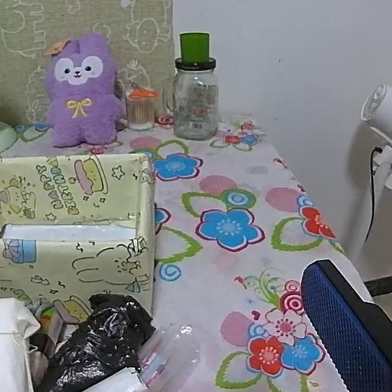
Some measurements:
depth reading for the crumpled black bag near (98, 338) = 25.4 cm.
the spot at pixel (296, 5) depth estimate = 70.4 cm.
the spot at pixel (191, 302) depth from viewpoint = 34.9 cm.
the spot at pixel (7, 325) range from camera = 23.1 cm.
